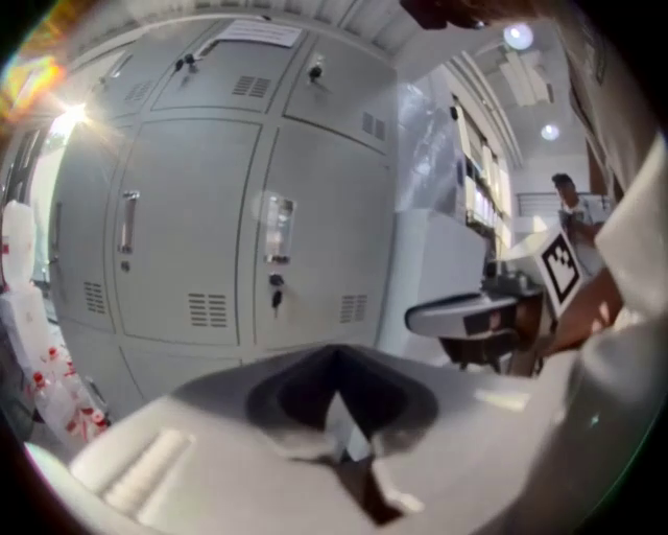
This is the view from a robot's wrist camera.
[request] How far does the key located at <276, 298> lie from the point of view of this shot?
[reply] 8.9 inches.
[request] How far does point <455, 254> lie from the point of view of this shot?
[reply] 16.3 inches.
[request] How far does point <257, 308> lie from the point of view of this shot?
[reply] 10.1 inches.
